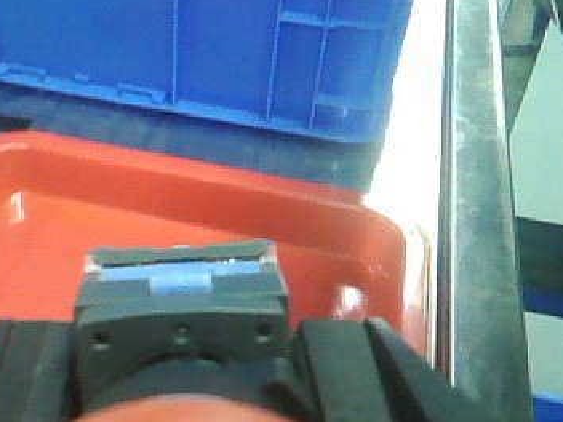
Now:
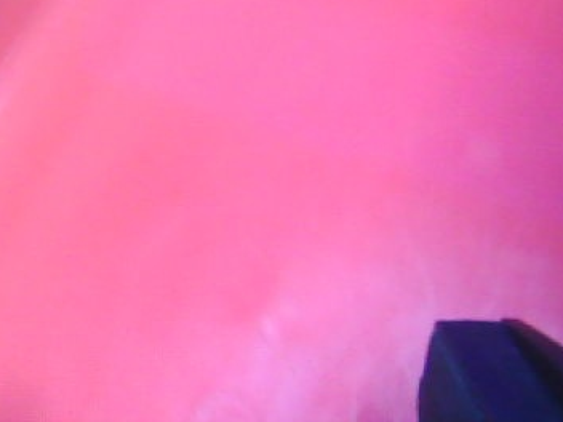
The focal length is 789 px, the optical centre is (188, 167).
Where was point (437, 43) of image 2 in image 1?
hidden
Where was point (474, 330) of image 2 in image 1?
on the gripper
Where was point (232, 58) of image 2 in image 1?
[66, 306]
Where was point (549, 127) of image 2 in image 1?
hidden
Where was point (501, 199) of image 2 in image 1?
hidden
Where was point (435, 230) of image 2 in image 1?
hidden
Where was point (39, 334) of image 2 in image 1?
out of view
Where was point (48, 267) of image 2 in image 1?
out of view
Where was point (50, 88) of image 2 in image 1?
out of view
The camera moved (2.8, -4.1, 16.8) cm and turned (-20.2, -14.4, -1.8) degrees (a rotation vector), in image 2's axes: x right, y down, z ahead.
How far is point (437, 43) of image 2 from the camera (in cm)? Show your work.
Same point in image 1: hidden, so can't triangulate
Estimated depth ~ 23.8 cm
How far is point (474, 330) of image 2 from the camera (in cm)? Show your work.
Same point in image 1: it moves with the camera, so can't triangulate
Estimated depth ~ 10.7 cm
